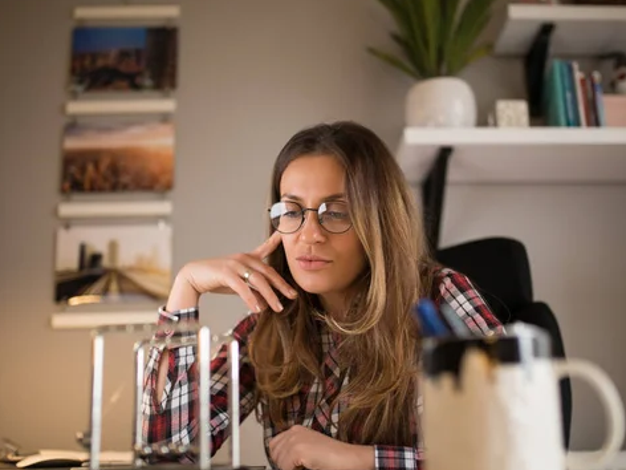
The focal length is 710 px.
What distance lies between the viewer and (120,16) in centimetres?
242

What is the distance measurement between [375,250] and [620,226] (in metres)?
1.29

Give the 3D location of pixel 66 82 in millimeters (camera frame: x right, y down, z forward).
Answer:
(-824, -509, 2391)

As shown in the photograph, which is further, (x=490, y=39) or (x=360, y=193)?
(x=490, y=39)

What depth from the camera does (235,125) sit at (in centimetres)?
233

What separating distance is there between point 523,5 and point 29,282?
171cm

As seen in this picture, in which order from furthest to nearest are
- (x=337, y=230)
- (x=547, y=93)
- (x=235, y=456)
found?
(x=547, y=93)
(x=337, y=230)
(x=235, y=456)

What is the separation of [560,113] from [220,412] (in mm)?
1327

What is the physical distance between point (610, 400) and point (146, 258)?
1866 millimetres

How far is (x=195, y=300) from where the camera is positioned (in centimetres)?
118

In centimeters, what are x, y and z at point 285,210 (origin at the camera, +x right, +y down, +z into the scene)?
(-5, -4, 123)

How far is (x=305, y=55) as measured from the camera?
2.36 metres

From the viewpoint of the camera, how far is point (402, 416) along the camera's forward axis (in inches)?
45.1

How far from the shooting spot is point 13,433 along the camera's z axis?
2110 mm

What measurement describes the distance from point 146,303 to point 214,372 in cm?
99

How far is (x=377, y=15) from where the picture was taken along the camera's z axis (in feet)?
7.76

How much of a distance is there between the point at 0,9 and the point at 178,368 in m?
1.91

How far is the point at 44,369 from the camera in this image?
216 cm

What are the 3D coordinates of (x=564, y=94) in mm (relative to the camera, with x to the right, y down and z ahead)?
(718, -400, 2031)

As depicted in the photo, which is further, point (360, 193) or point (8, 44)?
point (8, 44)

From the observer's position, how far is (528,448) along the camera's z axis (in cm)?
48

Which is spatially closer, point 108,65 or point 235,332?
point 235,332

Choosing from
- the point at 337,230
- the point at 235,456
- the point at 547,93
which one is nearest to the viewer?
the point at 235,456
